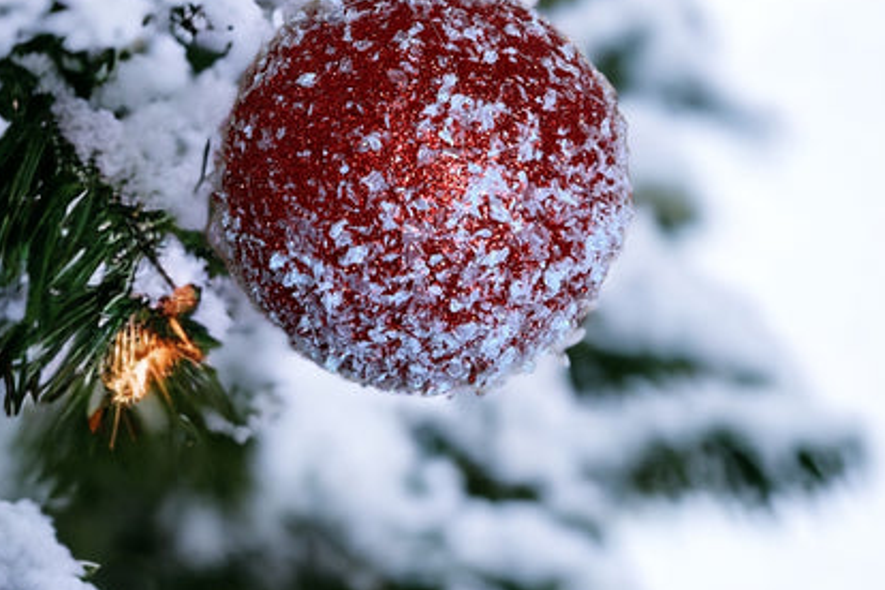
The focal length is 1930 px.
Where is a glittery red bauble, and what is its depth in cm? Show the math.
Pixel: (422, 182)
Edges: (311, 7), (529, 358)
Size in the image = sqrt((529 - 311)**2 + (358 - 7)**2) = 413 px
True size ~ 7.8 cm
Distance from the camera = focal length * true size / size in the image = 1930 * 7.8 / 413 = 36.5 cm
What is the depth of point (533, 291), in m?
0.367
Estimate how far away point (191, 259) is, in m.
0.411
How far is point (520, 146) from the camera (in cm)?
36.1
